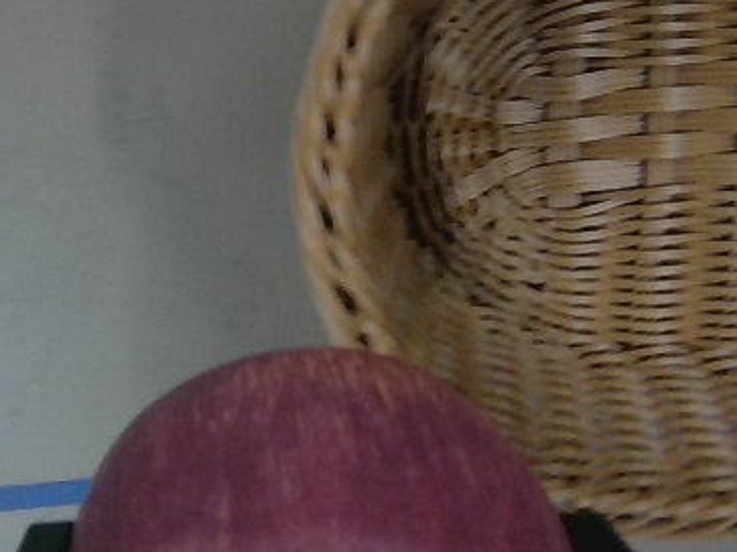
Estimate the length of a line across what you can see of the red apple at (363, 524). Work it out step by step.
Actual size ≈ 6.7 cm
Edges: (78, 524), (559, 524)
Apparent size = 559 - 78 = 481 px
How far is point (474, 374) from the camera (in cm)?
31.2
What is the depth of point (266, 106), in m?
0.331
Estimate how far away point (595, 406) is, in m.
0.315
